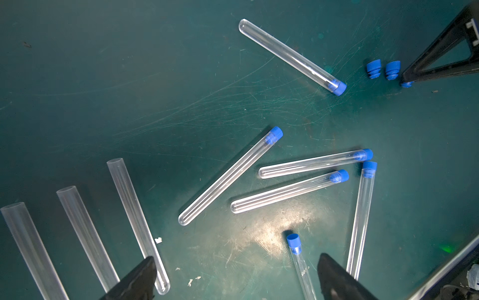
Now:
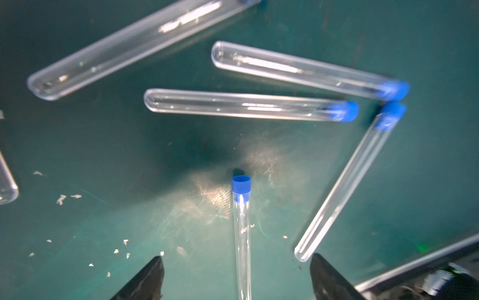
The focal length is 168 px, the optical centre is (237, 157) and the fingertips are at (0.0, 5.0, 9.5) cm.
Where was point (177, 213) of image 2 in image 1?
[257, 272]
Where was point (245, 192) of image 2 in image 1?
[298, 245]
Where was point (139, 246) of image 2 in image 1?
out of view
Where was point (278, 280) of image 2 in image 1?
out of view
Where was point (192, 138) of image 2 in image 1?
[257, 221]
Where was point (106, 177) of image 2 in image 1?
[213, 260]
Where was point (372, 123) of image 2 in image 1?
[360, 174]
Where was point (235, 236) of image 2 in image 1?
[299, 279]
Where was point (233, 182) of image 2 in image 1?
[288, 240]
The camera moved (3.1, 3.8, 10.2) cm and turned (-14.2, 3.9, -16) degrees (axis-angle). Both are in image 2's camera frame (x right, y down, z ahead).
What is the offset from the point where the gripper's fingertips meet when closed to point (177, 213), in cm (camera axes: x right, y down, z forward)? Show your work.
Same point in image 1: (257, 272)
Lens distortion: small
Corrected for the turn = (257, 272) rotated by (14.2, -3.9, 16) degrees = (221, 219)
Parallax in x = 221 - 177 = 44 px
Pixels from centre = 221 - 237 = -16 px
Depth = (focal length * move right - pixels from centre * move ahead) / parallax = (168 * 3.1 - (-16) * 10.2) / 44 = (520.8 - (-163.2)) / 44 = 684 / 44 = 15.5 cm
Right of the camera ~ -5.5 cm
Down from the camera ~ 4.8 cm
Offset = (right, down, depth) - fingertips = (-5.5, 4.8, 15.5) - (0.0, 5.0, 9.5) = (-5.5, -0.2, 6.0) cm
Between the fingers? no
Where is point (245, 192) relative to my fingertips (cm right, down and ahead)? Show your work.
Same point in image 1: (298, 245)
Lens distortion: small, but non-square pixels can throw off triangulation
Depth by eye ~ 14.0 cm
Right of the camera ~ 0.7 cm
Down from the camera ~ 2.7 cm
Offset = (right, down, depth) - fingertips = (0.7, 2.7, 14.0) - (0.0, 5.0, 9.5) = (0.7, -2.3, 4.5) cm
Between the fingers? no
